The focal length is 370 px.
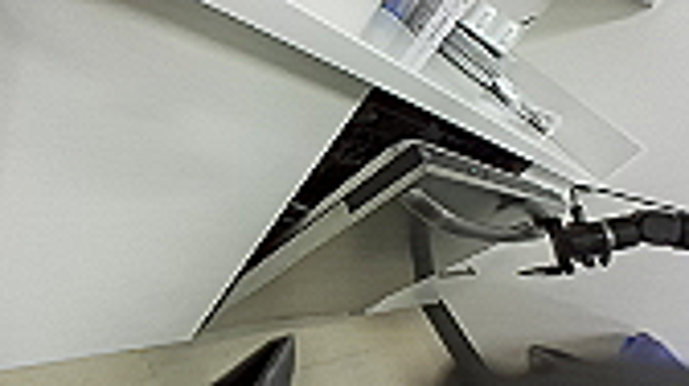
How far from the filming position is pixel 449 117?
0.49m

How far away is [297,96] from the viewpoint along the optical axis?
41.6cm

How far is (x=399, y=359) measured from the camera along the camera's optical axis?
54.74 inches

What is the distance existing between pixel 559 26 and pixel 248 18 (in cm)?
150.1

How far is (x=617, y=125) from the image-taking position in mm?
1259

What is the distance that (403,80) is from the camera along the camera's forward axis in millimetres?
422

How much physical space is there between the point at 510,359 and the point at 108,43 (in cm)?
158.4

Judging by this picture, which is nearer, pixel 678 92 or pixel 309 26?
pixel 309 26

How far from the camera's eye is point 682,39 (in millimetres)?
1164

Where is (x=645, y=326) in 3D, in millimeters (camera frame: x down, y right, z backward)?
(416, 941, -1161)

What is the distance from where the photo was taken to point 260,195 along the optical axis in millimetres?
519

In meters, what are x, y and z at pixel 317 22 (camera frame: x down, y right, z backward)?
(-0.148, -0.023, -0.323)

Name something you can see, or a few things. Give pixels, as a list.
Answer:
- door [412, 219]

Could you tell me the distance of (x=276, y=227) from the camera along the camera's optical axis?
2.245 feet

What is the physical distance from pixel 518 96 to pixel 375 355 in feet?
3.33

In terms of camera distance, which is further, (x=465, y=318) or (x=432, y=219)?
(x=465, y=318)

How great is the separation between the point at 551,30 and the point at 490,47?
476 mm

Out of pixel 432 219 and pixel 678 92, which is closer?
pixel 432 219
